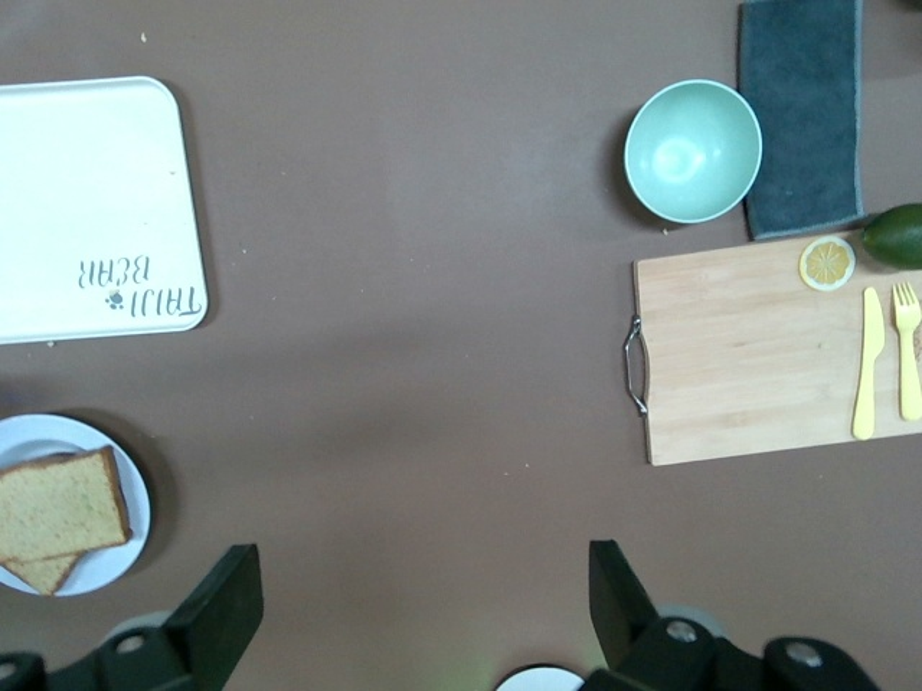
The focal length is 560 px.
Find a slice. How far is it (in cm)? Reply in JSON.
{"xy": [62, 504], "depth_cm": 59.5}
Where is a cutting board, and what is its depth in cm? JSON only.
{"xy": [754, 351], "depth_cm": 61.1}
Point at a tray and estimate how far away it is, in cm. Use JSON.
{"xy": [101, 258], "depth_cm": 60.7}
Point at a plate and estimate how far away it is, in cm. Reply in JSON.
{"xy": [30, 438], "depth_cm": 61.8}
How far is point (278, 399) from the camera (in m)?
0.64
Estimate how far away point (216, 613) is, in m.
0.12
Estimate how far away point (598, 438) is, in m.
0.64
